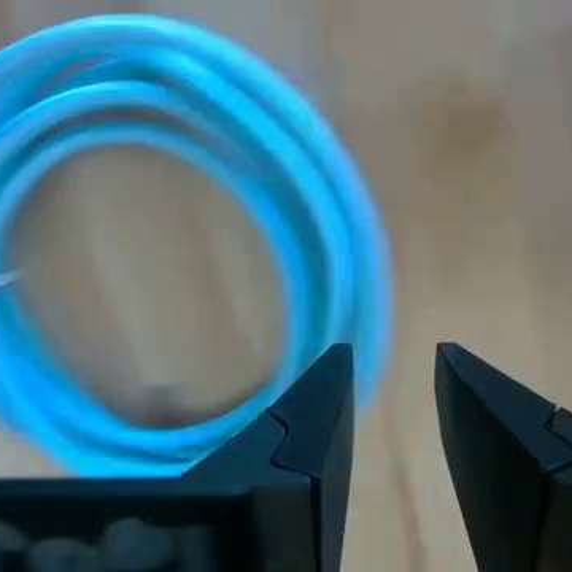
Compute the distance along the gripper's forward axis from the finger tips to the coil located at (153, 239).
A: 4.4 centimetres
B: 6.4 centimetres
B
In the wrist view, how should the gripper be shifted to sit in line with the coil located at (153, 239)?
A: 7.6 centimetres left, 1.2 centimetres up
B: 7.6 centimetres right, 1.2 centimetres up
A
